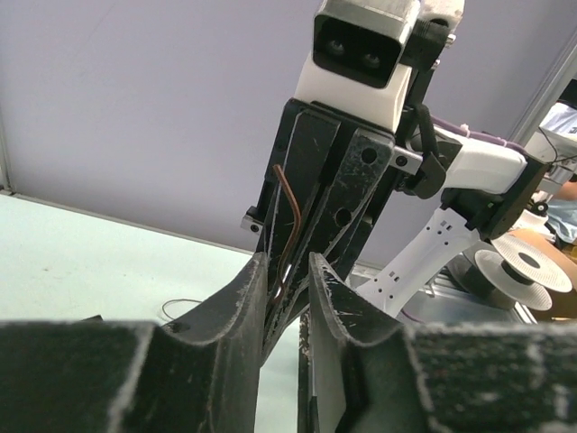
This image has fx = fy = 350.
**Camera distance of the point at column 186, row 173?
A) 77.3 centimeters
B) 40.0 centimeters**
A

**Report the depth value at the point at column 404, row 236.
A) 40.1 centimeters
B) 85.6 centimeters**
B

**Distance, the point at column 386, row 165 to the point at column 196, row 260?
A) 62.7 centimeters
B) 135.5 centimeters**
A

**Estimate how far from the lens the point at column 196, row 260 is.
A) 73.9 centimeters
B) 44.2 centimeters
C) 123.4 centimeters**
A

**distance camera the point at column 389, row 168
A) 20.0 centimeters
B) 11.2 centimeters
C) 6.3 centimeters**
A

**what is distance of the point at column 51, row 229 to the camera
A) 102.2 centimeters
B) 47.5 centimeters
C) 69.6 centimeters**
C

